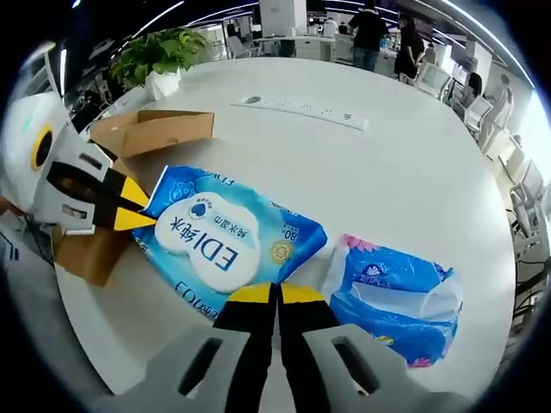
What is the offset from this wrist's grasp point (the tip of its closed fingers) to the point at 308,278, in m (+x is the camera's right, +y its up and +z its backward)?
(0.018, -0.012, -0.024)

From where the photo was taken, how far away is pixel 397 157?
0.236 metres

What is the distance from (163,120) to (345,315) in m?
0.253

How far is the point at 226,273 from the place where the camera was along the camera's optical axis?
0.405 ft

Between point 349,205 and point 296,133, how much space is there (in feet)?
0.488

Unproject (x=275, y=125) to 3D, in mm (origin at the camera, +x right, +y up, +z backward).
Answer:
(-1, 136, -294)

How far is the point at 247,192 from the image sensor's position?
0.535ft

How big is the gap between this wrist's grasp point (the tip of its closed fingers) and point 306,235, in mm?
34

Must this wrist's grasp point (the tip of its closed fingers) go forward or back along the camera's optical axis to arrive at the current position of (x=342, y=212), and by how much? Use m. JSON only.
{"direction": "forward", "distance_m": 0.061}

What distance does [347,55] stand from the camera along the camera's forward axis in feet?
6.072

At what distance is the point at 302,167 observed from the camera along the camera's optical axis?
23.0 cm

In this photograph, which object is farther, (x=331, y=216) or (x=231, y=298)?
(x=331, y=216)

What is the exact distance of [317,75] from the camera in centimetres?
48.0

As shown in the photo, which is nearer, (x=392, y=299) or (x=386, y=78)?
(x=392, y=299)

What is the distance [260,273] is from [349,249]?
0.066 meters

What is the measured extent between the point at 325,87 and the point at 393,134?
0.245 m

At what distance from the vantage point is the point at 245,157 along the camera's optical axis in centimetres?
24.8

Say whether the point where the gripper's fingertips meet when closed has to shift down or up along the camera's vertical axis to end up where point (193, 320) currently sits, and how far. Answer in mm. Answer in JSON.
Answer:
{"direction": "down", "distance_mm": 54}

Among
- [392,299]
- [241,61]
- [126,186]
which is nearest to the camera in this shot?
[392,299]

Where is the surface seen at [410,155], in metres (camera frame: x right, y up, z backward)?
(0.229, 0.082, -0.239)

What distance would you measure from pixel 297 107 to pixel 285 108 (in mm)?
25

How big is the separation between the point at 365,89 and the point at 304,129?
1.111 feet

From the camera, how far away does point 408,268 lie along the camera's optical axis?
0.326 ft

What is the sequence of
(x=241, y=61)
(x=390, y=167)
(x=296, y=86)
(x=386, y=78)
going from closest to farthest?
(x=390, y=167)
(x=296, y=86)
(x=386, y=78)
(x=241, y=61)

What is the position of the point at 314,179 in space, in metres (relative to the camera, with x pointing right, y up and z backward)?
(0.048, 0.029, -0.217)

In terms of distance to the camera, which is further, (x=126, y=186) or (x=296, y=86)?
(x=296, y=86)

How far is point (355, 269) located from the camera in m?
0.106
